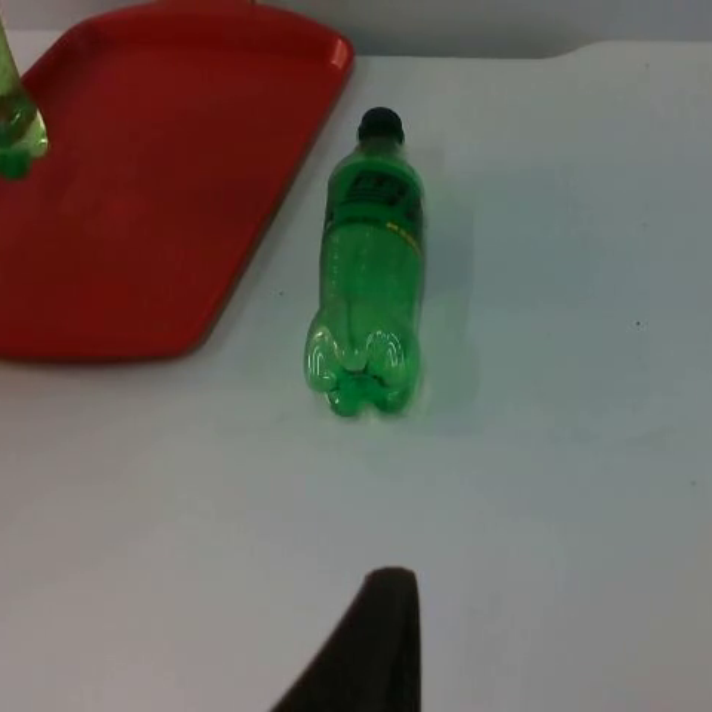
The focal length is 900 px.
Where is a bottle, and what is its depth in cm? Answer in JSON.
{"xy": [362, 349], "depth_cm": 46.0}
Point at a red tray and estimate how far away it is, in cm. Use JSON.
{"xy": [184, 107], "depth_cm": 70.3}
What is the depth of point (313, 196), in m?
0.626
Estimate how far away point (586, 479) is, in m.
0.460
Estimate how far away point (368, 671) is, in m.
0.087
